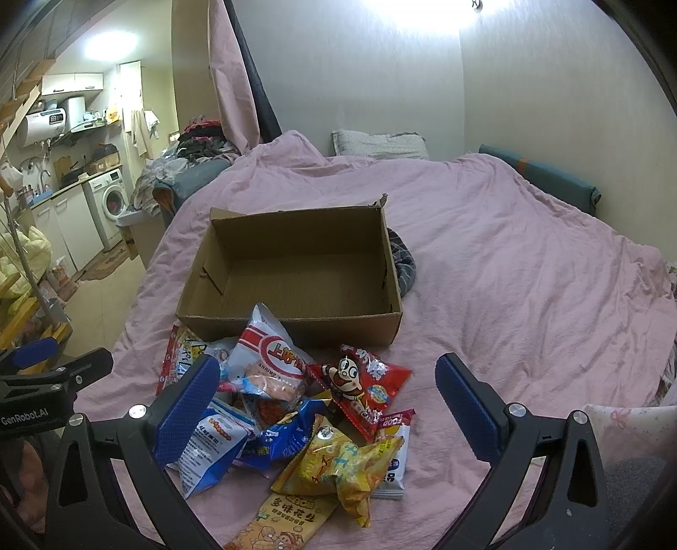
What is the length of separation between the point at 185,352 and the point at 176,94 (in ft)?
6.390

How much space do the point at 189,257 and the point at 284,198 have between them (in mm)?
416

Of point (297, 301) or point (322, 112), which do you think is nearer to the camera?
point (297, 301)

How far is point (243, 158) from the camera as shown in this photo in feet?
3.044

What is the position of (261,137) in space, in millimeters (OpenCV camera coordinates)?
(-352, -759, 1196)

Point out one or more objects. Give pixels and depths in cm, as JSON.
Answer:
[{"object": "yellow bag", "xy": [342, 470], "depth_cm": 16.3}]

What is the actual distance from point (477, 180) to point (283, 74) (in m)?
1.377

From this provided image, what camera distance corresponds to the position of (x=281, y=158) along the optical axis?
1.017 m

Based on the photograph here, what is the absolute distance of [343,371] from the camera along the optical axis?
0.821 ft

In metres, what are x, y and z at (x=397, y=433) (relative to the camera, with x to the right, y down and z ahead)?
(0.068, 0.148, 0.217)

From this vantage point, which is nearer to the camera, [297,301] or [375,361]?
[375,361]

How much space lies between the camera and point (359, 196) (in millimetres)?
864

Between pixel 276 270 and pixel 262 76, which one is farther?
pixel 262 76

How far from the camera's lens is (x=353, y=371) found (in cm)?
25.4

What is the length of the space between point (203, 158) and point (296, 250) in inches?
30.45

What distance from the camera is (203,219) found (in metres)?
0.612

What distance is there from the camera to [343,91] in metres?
1.394

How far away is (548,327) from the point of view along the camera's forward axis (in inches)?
12.18
